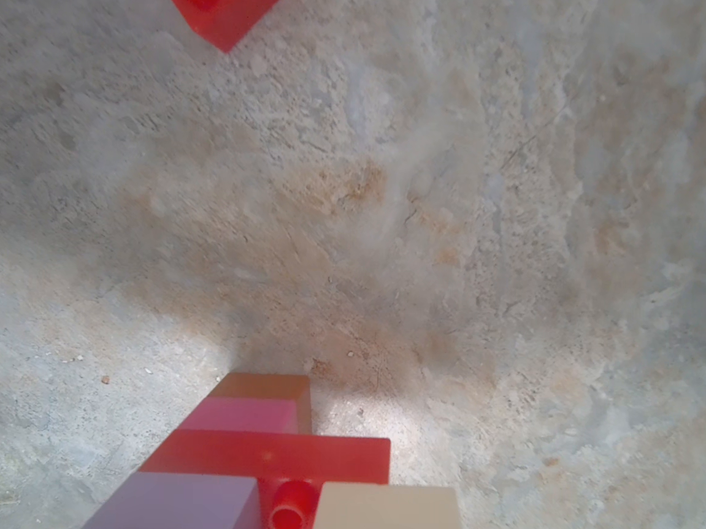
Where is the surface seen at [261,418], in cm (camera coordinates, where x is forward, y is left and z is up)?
(12.5, 2.8, -4.5)

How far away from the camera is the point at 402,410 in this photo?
15.0 centimetres

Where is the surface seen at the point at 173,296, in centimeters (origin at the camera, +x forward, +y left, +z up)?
(15.6, 6.5, -1.2)

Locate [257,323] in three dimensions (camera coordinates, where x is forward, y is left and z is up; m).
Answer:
(0.153, 0.035, -0.021)

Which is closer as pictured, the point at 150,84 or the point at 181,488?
the point at 181,488

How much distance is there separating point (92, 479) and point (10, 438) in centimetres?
3.8

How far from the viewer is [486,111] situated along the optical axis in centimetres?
12.9

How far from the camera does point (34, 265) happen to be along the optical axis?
0.532 feet

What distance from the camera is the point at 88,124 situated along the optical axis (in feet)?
0.491

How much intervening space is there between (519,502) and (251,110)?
164 millimetres

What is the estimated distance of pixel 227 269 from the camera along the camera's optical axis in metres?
0.151

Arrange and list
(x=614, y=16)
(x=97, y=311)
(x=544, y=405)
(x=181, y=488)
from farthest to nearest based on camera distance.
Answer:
(x=97, y=311), (x=544, y=405), (x=614, y=16), (x=181, y=488)

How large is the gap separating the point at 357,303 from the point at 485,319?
1.77 inches

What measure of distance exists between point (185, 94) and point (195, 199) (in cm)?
3.0

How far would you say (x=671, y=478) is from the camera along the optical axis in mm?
138

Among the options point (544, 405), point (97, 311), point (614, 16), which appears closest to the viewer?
point (614, 16)

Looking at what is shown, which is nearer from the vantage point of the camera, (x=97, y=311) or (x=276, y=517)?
(x=276, y=517)

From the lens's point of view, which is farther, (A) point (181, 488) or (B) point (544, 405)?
(B) point (544, 405)

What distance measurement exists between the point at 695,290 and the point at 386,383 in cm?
10.7

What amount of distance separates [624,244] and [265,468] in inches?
4.92

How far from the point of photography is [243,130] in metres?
0.142

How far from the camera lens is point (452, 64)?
0.129 meters

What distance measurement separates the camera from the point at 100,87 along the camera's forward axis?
0.482 feet
